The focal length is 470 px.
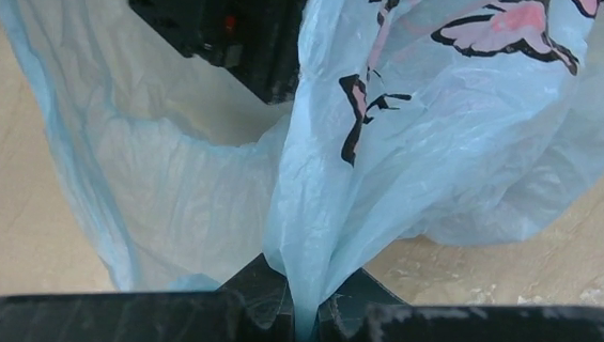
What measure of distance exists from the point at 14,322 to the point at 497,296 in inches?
11.08

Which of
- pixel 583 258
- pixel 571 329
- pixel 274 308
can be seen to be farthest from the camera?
pixel 583 258

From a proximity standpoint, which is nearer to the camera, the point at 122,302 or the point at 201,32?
the point at 122,302

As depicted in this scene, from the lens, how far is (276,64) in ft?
0.51

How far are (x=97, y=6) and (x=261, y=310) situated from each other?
253 mm

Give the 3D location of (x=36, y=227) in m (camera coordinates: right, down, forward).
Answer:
(-0.186, 0.039, 0.330)

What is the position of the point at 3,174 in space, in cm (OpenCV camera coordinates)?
(-21.6, 0.2, 33.9)

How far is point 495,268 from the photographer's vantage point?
27.4cm

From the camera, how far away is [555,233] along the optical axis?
27.0 cm

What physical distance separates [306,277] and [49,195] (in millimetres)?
300

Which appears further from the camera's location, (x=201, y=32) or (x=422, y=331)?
(x=201, y=32)

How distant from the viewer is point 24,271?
1.076 feet

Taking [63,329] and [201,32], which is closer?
[63,329]

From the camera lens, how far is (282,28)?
148 mm

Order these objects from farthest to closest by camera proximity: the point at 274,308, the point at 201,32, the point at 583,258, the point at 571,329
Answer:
the point at 583,258 > the point at 201,32 > the point at 274,308 > the point at 571,329

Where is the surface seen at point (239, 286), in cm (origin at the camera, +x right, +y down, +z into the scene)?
(-1.2, 2.2, 8.8)

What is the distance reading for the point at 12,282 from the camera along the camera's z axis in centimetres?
32.9

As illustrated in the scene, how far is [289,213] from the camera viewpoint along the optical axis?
8.9 cm

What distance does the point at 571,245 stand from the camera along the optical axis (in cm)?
26.8

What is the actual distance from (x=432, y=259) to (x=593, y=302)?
9.3cm

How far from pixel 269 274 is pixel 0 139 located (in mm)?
331

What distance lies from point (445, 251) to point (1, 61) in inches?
13.68

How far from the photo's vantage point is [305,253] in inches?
3.52
